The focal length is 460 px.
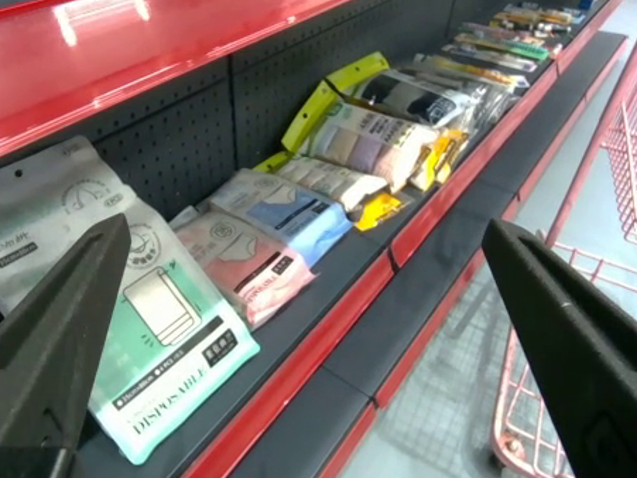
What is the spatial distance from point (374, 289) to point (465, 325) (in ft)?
2.160

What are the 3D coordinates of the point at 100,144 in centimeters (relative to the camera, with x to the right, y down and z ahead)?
(-27.5, -11.9, 56.5)

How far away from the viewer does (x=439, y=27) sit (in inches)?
47.94

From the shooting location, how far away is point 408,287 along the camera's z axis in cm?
114.5

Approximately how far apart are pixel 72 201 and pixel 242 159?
352 millimetres

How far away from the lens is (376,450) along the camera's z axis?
3.188ft

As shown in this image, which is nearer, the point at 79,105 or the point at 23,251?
the point at 79,105

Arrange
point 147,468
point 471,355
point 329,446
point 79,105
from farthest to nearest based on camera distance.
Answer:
point 471,355 > point 329,446 > point 147,468 > point 79,105

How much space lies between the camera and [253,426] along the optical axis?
49.0 centimetres

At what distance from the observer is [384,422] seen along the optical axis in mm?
1018

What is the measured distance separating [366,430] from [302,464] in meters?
0.147

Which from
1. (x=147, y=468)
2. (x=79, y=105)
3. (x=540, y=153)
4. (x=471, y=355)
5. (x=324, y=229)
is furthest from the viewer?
(x=540, y=153)

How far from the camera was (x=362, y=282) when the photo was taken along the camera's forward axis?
638 millimetres

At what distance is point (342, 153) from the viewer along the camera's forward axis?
2.550 feet

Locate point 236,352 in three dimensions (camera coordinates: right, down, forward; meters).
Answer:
(-0.090, 0.125, 0.498)

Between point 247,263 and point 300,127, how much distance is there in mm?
340

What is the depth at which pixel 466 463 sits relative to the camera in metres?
0.970

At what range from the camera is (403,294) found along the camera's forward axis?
1129 mm

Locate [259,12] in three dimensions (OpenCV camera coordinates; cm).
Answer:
(-2.8, -10.4, 21.4)

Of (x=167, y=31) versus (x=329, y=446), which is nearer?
(x=167, y=31)

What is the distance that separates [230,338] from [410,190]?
0.419m

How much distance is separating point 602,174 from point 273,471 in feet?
5.380

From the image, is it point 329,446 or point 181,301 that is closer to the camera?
point 181,301
